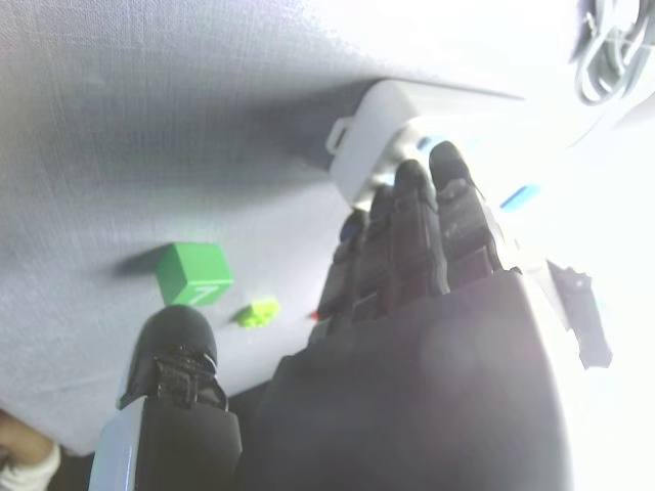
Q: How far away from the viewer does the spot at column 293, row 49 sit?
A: 0.15 m.
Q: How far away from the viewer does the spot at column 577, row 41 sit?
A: 0.24 m.
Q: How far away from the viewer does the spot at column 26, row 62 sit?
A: 0.11 m.
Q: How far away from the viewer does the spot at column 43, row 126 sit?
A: 0.13 m.
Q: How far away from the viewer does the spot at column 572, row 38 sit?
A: 0.24 m.
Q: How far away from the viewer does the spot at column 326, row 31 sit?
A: 0.15 m.
